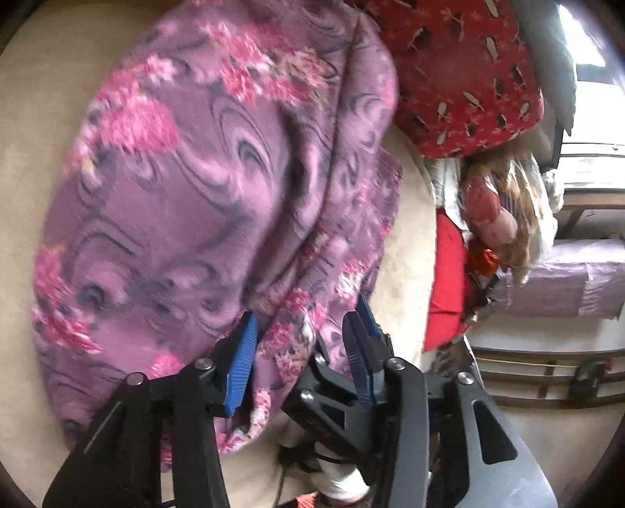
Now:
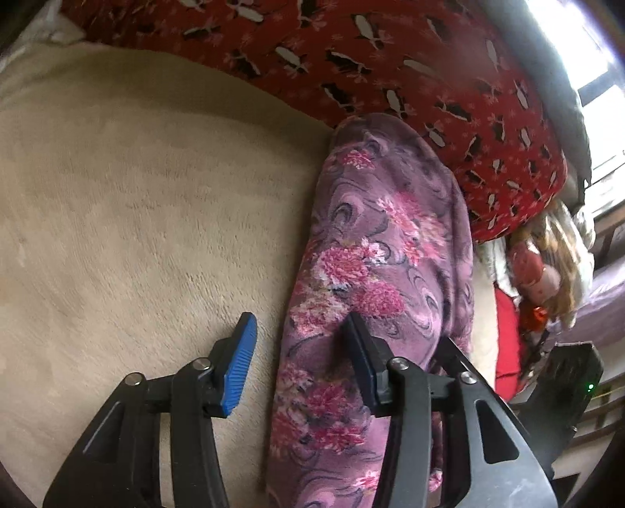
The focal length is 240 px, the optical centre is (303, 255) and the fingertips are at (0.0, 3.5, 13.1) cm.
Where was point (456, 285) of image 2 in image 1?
[334, 148]
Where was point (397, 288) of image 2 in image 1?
[176, 114]
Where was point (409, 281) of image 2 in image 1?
[211, 112]
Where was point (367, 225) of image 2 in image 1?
[168, 44]
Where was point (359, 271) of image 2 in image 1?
[127, 87]
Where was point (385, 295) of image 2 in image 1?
[150, 119]
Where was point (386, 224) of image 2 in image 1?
[200, 44]
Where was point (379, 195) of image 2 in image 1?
[210, 21]
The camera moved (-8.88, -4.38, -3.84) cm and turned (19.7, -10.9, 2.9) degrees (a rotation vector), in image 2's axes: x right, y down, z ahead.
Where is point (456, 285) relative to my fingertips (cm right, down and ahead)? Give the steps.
Match in image 1: (334, 148)
Lens distortion: too large to triangulate
Depth ≈ 16.4 cm
Right of the camera ≈ 12.3 cm
Down from the camera ≈ 2.4 cm
Offset = (right, down, depth) − fingertips = (12.3, 2.4, 16.4) − (0.0, 3.5, 13.1) = (12.3, -1.1, 3.3) cm
Is that point where the fingertips would close? no
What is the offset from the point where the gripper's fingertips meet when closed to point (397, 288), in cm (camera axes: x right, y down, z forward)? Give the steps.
Match in image 1: (176, 114)
Lens distortion: too large to triangulate
Depth ≈ 13.1 cm
Right of the camera ≈ 5.5 cm
Down from the camera ≈ 1.9 cm
Offset = (right, down, depth) − fingertips = (5.5, 1.9, 13.1) − (0.0, 3.5, 13.1) = (5.5, -1.6, 0.0) cm
Is that point where the fingertips would close? no
